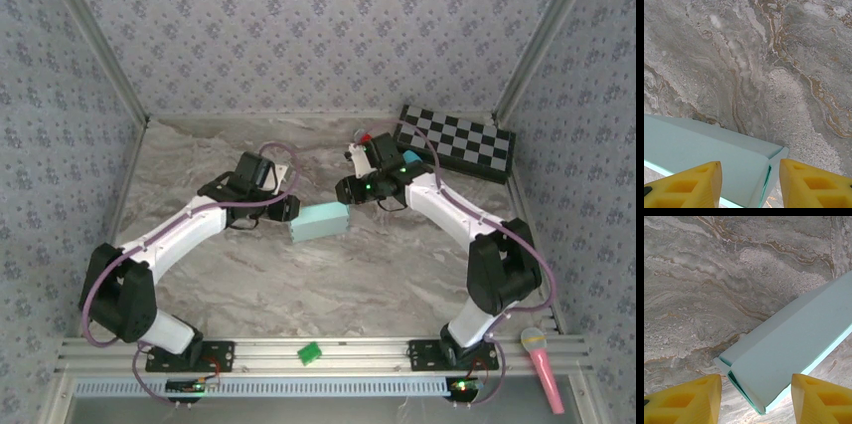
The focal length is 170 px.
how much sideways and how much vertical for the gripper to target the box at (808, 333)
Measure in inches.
right by 1.5 and up by 0.3
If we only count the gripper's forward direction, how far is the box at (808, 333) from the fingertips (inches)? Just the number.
1.6
